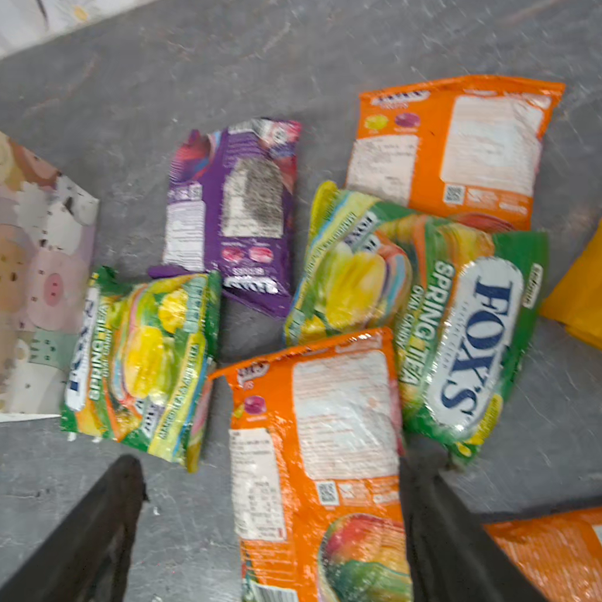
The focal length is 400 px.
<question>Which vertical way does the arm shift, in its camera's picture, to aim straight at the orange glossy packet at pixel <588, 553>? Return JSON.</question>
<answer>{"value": "down"}</answer>
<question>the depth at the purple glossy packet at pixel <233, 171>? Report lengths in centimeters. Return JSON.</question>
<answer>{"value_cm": 31.7}</answer>
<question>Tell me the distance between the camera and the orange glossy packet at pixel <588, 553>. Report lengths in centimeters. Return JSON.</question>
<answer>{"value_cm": 19.2}</answer>
